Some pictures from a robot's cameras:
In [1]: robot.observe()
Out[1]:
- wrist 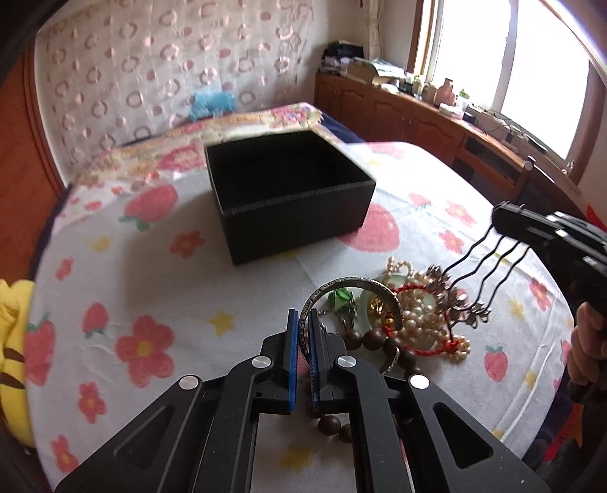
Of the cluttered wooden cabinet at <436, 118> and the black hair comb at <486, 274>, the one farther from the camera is the cluttered wooden cabinet.
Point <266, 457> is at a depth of 100 mm.
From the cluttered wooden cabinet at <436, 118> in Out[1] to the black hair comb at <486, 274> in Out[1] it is 1273 mm.
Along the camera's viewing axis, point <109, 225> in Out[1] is 208 mm out.
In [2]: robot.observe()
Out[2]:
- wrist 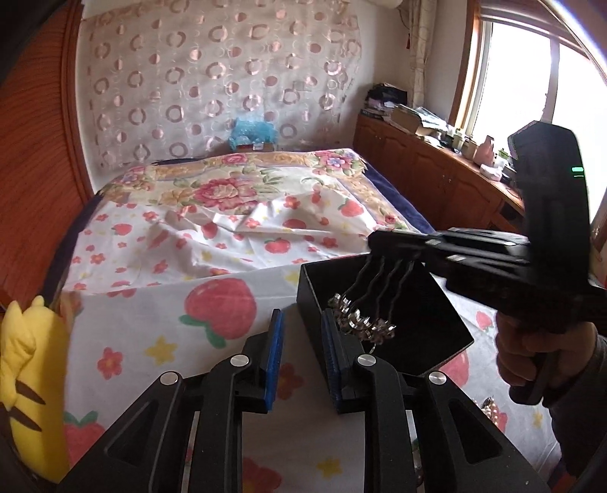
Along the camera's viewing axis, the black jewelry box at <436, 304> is 205 mm out.
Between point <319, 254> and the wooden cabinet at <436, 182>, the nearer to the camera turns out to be point <319, 254>.
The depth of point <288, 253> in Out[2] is 673 mm.
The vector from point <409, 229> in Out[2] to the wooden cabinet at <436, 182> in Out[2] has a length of 728 mm.
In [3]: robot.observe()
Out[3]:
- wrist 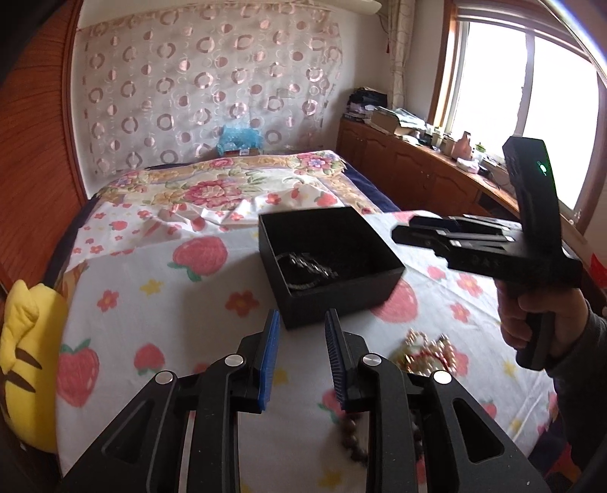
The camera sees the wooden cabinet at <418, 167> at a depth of 1374 mm.
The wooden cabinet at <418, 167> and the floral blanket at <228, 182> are 1218 mm apart.
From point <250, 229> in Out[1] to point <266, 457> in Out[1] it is 153 mm.
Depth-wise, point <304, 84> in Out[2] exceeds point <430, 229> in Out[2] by 616 mm.
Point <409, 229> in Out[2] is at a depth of 881 mm.
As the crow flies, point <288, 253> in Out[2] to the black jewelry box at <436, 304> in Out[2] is 505 mm.
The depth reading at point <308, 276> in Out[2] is 211 mm.
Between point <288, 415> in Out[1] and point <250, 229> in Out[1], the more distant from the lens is point <250, 229> in Out[1].
